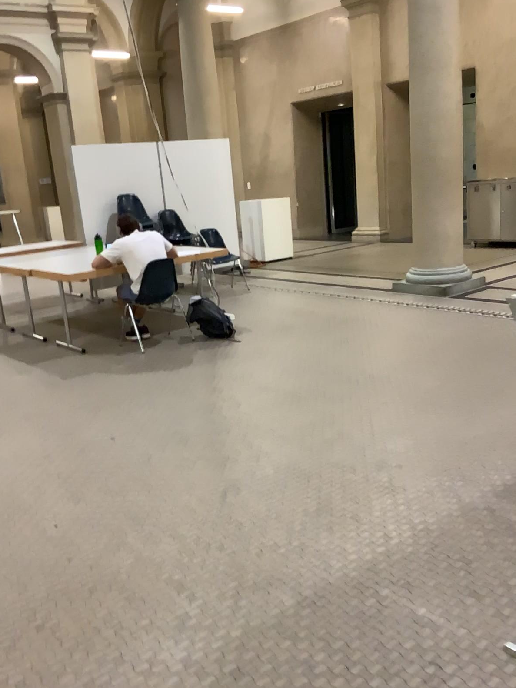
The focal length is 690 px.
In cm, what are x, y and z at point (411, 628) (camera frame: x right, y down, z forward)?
(50, 92, 224)

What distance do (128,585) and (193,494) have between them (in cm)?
76

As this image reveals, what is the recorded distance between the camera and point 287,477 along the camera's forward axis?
3419 millimetres

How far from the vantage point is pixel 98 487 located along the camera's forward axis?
11.4 feet

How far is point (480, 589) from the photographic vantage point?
2.41 meters

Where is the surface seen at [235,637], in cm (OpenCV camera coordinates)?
(-7, 96, 226)

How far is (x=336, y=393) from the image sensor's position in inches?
182

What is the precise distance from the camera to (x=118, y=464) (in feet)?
12.2

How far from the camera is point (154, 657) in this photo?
2203mm

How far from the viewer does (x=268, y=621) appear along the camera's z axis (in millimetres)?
2334

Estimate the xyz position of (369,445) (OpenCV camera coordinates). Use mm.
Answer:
(602, 550, 3739)

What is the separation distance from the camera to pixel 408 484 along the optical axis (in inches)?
128

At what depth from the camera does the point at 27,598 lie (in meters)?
2.57
